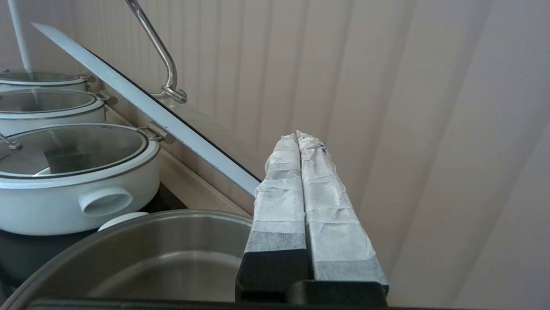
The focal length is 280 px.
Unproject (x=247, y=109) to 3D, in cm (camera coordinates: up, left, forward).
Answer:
(8.5, 5.0, 49.6)

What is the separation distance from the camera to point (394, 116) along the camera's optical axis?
31.8 centimetres

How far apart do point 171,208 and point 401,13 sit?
0.535 meters

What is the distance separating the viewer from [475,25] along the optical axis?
0.824 ft

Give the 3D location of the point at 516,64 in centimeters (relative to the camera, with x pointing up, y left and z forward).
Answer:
(8.2, -21.4, 23.7)

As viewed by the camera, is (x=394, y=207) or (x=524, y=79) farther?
(x=394, y=207)

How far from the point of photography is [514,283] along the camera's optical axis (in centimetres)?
26.7

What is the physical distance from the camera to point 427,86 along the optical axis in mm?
288

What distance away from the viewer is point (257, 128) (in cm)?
48.7

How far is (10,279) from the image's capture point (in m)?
0.384

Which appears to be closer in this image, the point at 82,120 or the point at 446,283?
the point at 446,283

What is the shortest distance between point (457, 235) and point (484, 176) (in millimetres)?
73

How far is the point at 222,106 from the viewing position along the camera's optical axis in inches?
21.43

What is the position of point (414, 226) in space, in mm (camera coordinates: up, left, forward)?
(-85, -169, 327)

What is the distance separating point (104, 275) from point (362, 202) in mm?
353

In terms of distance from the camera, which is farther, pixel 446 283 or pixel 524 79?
pixel 446 283

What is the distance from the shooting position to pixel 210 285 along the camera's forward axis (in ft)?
1.276

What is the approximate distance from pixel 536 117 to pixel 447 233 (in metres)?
0.143

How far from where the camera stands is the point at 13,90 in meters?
0.808

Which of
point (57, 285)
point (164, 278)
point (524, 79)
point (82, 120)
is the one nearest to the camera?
point (524, 79)

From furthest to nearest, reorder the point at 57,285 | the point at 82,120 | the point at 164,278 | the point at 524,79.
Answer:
the point at 82,120, the point at 164,278, the point at 57,285, the point at 524,79

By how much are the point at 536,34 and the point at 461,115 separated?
0.084 m

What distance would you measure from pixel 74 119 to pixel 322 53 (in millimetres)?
716
